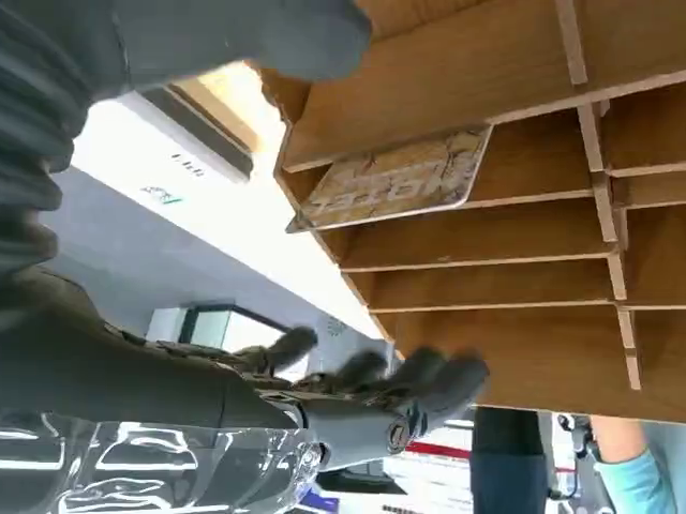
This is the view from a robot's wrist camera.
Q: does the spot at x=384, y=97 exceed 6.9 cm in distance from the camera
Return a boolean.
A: true
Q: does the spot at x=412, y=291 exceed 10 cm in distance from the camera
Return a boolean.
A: true
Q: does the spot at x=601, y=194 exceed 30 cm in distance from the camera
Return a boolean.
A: false
